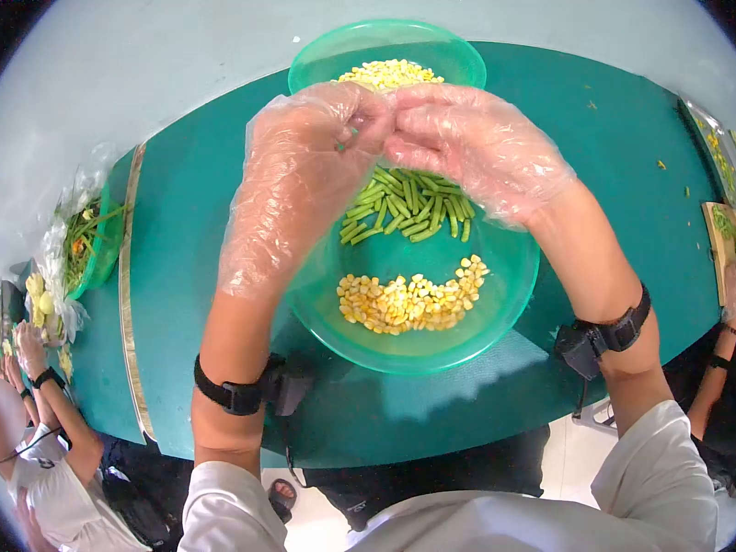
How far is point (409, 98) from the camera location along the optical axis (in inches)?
6.76

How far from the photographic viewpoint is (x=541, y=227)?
0.580 ft

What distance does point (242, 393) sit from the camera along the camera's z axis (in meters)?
0.200

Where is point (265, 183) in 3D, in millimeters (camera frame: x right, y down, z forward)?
(-56, -50, 140)

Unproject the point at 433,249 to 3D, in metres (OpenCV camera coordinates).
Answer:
(0.072, -0.029, 0.303)

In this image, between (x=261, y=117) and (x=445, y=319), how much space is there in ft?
0.777

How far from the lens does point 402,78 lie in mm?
331

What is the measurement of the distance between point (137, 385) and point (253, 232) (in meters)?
0.437

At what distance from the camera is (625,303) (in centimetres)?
16.7

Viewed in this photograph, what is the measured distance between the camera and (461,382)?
282 mm

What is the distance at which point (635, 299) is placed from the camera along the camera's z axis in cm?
16.5

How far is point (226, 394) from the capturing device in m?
0.194

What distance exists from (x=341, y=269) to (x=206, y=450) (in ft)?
0.806

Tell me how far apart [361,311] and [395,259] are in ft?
0.224

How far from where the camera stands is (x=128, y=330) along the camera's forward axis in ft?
1.150

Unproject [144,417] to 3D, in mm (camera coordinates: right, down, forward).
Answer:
(-393, 237, 328)
